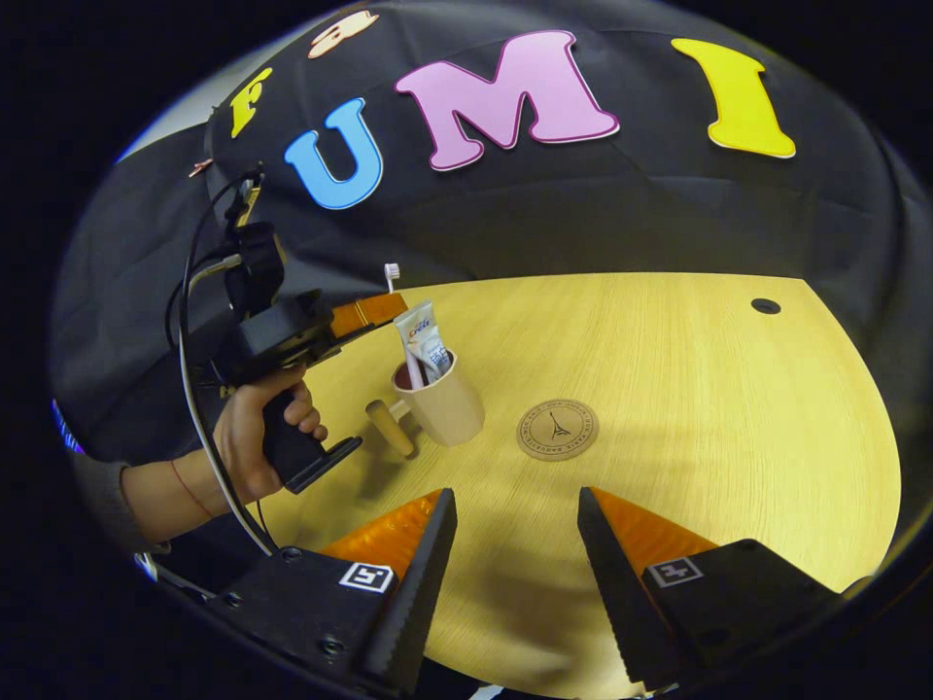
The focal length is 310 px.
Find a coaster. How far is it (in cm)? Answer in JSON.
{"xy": [558, 429], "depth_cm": 31.2}
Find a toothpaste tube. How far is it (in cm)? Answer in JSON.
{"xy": [415, 322], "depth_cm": 29.4}
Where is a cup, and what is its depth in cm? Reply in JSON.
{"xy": [445, 406], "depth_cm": 30.8}
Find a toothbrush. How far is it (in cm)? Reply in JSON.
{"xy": [415, 367], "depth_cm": 30.2}
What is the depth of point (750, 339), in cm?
32.1
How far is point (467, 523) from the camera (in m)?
0.242
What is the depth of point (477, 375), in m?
0.437
